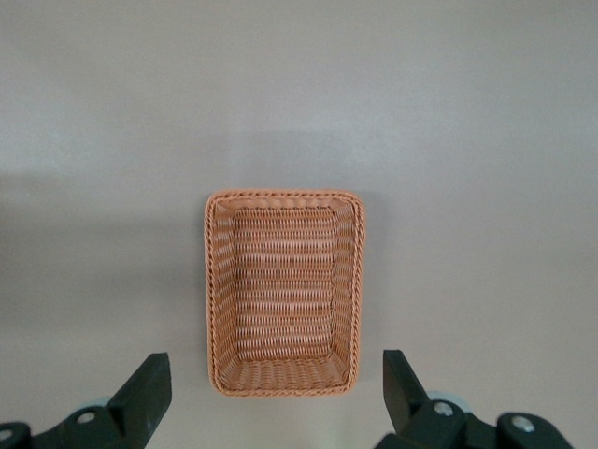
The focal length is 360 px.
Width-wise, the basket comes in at 0.24 m.
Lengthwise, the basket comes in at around 0.33 m.
